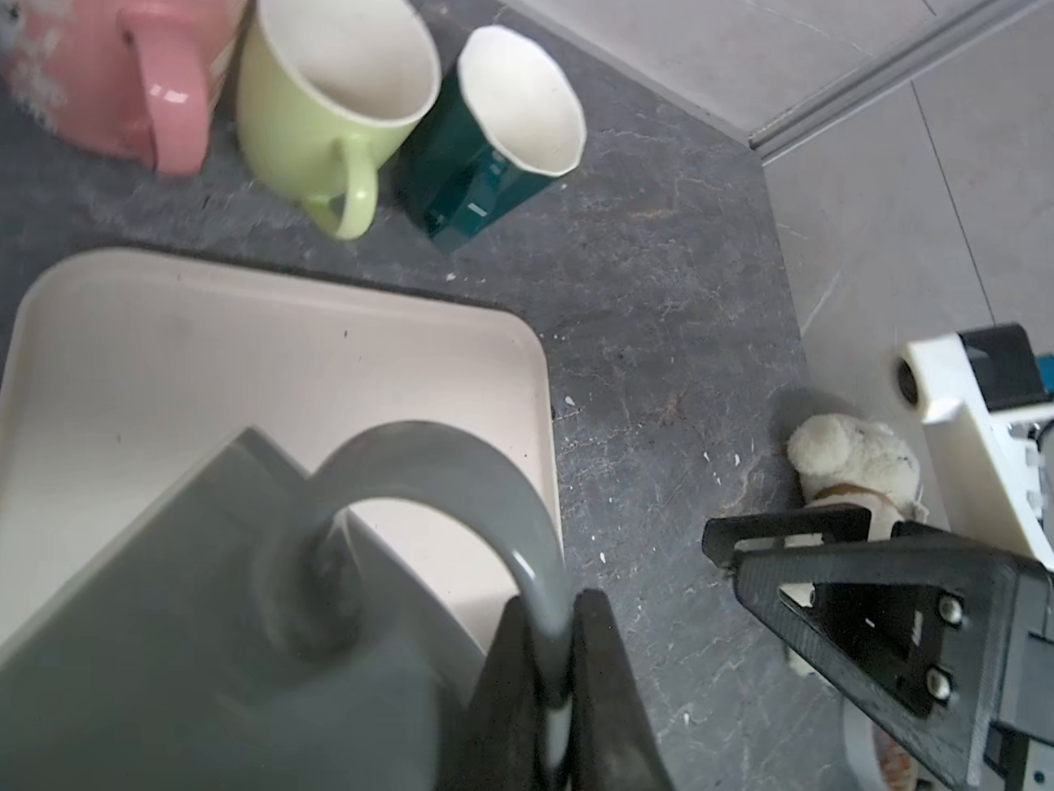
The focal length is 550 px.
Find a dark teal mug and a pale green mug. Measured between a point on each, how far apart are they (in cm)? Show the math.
Dark teal mug: pixel (480, 140), depth ≈ 28.3 cm
Pale green mug: pixel (322, 124), depth ≈ 24.4 cm
Gap in the image plane ≈ 6.5 cm
Depth gap = 28.3 − 24.4 = 3.9 cm
Total distance = √(gap in the image plane² + depth gap²) = √(6.5² + 3.9²) = 7.6 cm
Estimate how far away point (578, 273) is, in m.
0.457
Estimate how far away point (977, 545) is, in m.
0.174
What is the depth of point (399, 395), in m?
0.324
